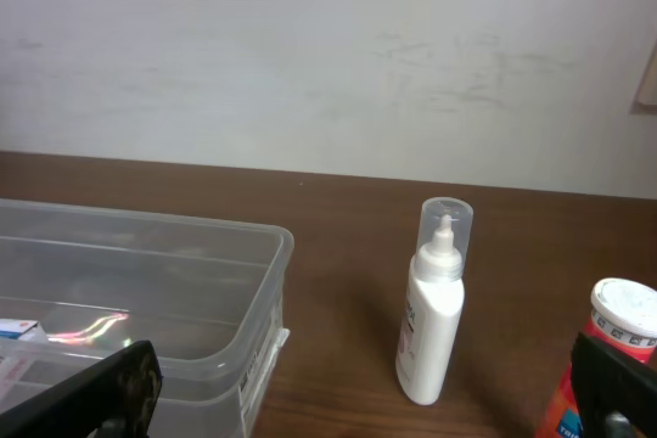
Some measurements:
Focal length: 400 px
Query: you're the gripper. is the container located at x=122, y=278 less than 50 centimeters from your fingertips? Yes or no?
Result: Yes
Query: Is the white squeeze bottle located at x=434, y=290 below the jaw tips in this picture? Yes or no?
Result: No.
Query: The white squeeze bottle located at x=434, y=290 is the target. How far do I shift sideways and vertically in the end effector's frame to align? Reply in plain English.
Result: It's 5.0 centimeters right and 6.6 centimeters down in the gripper's frame.
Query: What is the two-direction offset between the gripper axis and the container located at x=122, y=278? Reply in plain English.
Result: Aligning the claw with the container located at x=122, y=278 in the tool frame takes 18.9 centimeters left and 10.9 centimeters down.
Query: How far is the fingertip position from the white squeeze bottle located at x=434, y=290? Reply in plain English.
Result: 15.0 centimeters from the fingertips.
